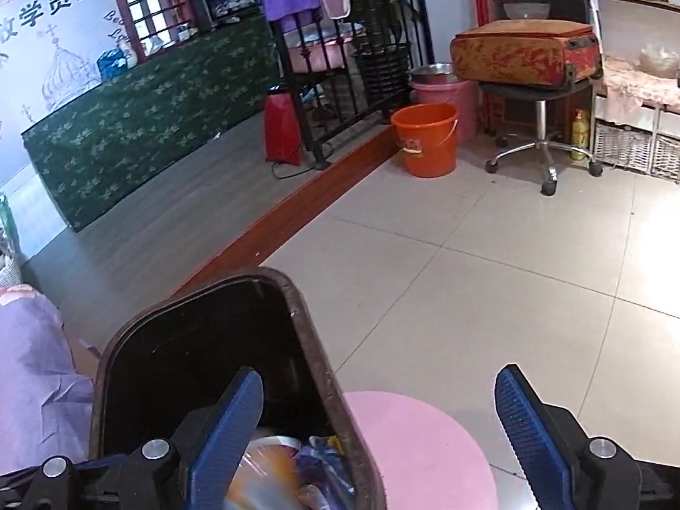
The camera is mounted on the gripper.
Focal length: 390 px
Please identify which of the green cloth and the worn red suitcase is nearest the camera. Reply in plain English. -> Of the green cloth and the worn red suitcase, nearest the camera position is the worn red suitcase.
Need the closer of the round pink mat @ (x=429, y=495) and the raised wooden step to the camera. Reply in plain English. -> From the camera's viewpoint, the closer of the round pink mat and the raised wooden step is the round pink mat.
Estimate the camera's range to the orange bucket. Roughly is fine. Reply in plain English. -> Relative to the camera, the orange bucket sits at a depth of 5 ft.
